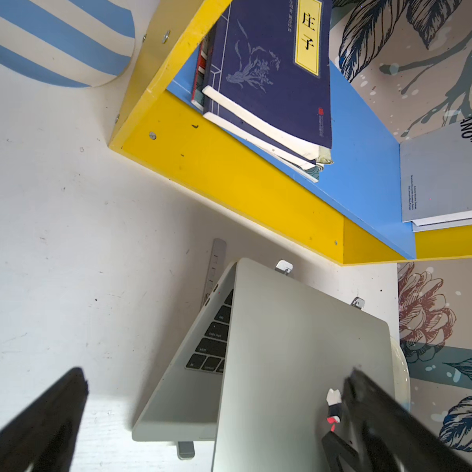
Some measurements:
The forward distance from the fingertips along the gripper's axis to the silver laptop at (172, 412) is 10.4cm.
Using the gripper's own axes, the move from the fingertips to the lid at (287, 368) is 6.3cm to the right, 12.8cm down and 10.1cm forward.
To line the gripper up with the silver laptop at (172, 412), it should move 4.8cm to the left and 19.5cm down.
